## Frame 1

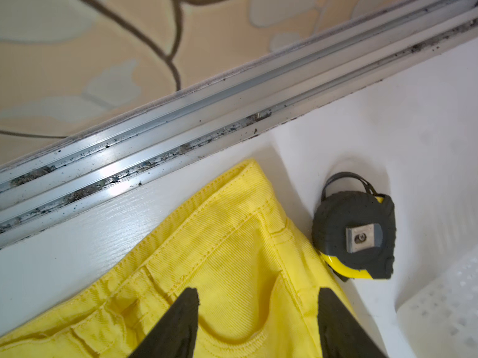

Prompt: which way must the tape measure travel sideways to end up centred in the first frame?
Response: Left.

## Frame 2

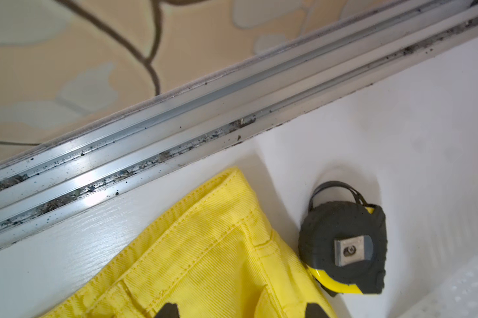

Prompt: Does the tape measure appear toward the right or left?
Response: Right.

